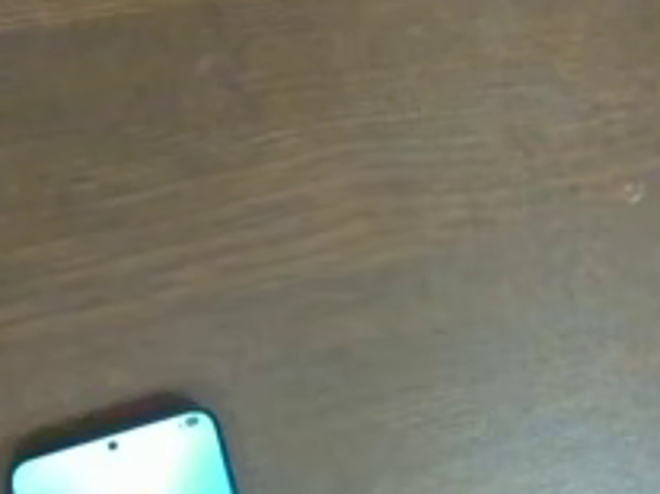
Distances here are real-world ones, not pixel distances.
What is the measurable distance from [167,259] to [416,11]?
0.446ft

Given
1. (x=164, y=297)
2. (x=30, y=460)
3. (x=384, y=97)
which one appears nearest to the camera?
(x=30, y=460)

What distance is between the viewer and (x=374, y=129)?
1.290 ft

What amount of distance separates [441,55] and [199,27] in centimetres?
9.5

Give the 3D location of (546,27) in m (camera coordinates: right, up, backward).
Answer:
(0.084, 0.086, -0.423)

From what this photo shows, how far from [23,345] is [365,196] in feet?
0.446

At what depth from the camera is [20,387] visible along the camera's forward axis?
0.340 metres

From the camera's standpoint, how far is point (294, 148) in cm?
38.2

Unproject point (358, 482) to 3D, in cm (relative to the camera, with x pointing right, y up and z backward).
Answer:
(1.0, -8.7, -38.1)

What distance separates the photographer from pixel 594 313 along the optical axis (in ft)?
1.382

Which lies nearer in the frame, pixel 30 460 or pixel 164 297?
pixel 30 460

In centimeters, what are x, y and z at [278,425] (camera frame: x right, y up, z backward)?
(-1.9, -6.4, -37.1)

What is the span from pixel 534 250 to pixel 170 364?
15.0cm

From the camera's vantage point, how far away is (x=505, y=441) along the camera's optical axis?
0.403 m

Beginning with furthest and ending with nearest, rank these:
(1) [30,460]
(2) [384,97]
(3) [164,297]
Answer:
1. (2) [384,97]
2. (3) [164,297]
3. (1) [30,460]

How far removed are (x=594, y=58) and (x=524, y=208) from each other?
6.9 cm

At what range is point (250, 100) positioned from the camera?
377 mm

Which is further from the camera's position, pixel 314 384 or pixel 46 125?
pixel 314 384

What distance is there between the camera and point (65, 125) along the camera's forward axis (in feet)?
1.156

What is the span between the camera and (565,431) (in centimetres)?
41.3

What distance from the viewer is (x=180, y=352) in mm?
361

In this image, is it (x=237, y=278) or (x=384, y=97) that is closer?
(x=237, y=278)
